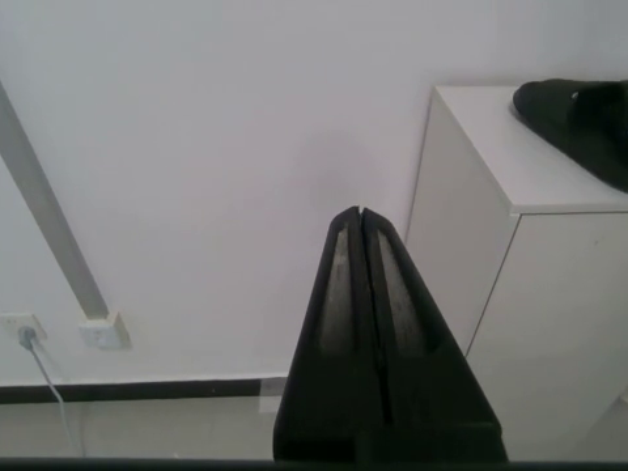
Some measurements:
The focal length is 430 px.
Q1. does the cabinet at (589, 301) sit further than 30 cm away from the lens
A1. yes

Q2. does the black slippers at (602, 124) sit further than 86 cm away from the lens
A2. no

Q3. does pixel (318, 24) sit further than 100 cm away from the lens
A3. no

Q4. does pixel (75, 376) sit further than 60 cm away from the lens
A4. yes

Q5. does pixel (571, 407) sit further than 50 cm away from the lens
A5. yes

